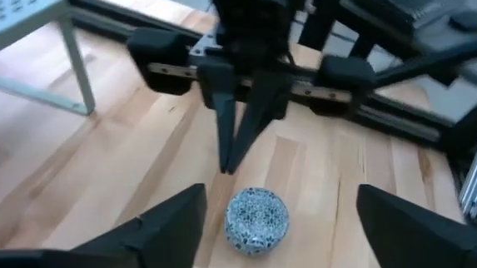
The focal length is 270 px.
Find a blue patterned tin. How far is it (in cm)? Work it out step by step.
Location: (256, 220)
Endpoints: (256, 187), (256, 254)
Size in the image = 254 − 187 = 67 px
True size ≈ 6.5 cm
Depth = focal length × true size ÷ size in the image = 270 × 6.5 ÷ 67 = 26.2 cm
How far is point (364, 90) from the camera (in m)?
0.210
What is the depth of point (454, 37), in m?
0.579
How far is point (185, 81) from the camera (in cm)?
24.8
